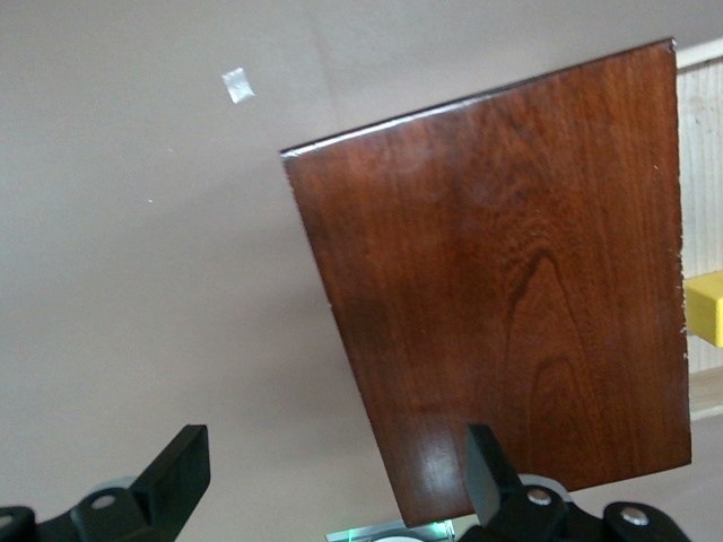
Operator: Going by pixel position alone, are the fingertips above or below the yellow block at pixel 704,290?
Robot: below
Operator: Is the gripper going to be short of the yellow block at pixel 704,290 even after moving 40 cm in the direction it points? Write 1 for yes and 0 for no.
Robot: 0
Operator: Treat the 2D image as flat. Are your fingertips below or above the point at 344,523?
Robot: above
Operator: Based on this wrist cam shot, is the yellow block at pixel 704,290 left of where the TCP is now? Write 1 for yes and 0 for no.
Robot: 0
